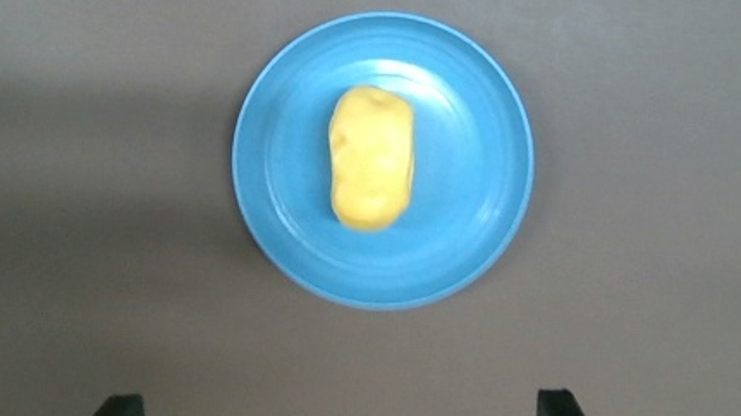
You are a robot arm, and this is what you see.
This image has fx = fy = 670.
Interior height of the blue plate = 0.6 inches
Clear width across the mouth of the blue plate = 7.3 inches
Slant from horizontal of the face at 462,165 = 5°
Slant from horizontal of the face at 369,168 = 3°
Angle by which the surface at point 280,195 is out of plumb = 72°
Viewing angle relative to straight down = 13°
